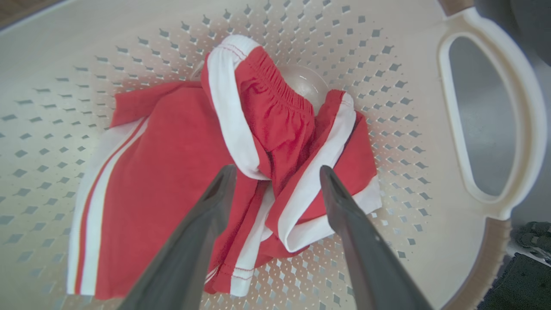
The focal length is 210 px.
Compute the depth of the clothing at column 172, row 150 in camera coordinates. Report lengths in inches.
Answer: 6.1 inches
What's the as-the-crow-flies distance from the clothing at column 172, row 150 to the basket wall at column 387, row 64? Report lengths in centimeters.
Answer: 16.2 centimeters
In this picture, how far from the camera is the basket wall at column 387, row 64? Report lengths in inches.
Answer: 5.3 inches
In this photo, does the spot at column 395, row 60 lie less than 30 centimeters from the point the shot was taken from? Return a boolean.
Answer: True
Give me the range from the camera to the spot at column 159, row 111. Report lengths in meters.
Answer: 0.156 meters
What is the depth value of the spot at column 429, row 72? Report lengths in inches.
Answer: 4.6 inches
